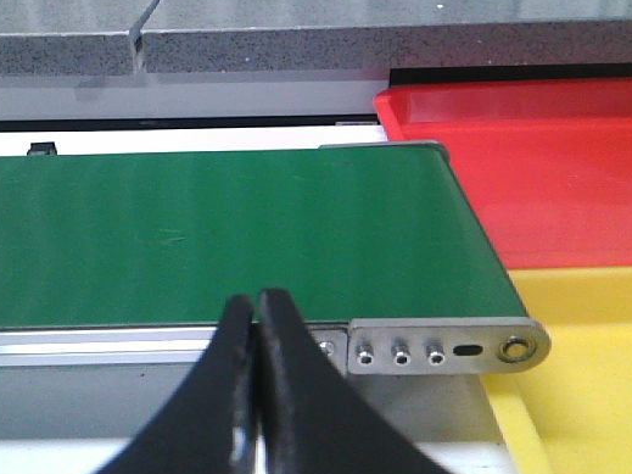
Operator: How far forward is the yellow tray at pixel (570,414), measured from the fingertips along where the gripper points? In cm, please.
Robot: 13.1 cm
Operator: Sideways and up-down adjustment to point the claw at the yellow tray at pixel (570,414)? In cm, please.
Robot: right by 14.6 cm, then down by 13.5 cm
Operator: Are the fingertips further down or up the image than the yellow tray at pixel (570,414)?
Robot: up
